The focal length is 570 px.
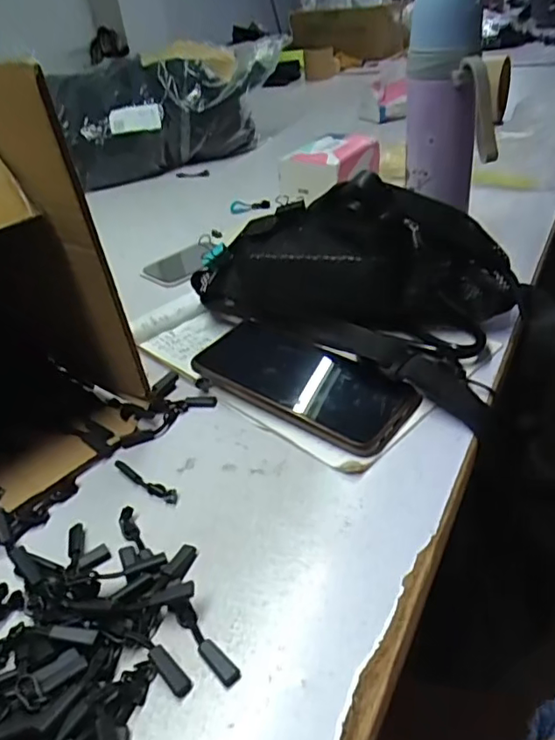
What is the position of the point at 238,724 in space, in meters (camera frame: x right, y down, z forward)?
(-0.017, 0.157, 0.252)

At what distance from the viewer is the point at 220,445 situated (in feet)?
1.324

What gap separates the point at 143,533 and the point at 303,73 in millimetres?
1582

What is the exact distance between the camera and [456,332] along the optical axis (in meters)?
0.478

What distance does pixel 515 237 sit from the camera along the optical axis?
789mm

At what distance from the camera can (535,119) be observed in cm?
69.5

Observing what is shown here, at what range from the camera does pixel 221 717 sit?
0.837 feet

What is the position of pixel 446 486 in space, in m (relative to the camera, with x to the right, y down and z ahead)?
(0.103, 0.072, 0.350)

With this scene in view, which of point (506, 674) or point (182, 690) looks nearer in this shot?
point (182, 690)

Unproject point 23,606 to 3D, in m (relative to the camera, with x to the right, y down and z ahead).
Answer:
(-0.138, 0.129, 0.310)

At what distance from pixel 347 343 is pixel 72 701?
0.940ft

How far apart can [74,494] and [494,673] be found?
1.761ft

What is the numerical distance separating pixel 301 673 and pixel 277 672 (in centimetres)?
1.1

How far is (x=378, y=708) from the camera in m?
0.256

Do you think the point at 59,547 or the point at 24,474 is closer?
the point at 59,547

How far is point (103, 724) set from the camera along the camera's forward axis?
0.809 feet

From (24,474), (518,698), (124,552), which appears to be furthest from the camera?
(518,698)

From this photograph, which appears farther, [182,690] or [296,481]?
[296,481]

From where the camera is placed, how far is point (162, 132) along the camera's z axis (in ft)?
3.093

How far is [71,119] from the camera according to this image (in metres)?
0.911

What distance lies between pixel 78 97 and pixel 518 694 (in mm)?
1029

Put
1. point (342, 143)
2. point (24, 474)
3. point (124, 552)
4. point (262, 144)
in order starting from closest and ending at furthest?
1. point (124, 552)
2. point (24, 474)
3. point (342, 143)
4. point (262, 144)

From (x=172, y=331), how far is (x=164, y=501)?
203 millimetres
